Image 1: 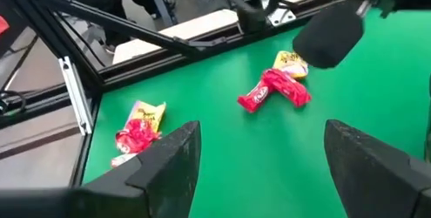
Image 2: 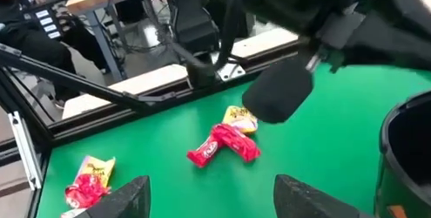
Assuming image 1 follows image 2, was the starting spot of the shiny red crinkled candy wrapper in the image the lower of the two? Yes.
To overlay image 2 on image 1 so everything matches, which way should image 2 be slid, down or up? Up.
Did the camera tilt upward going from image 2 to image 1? No.
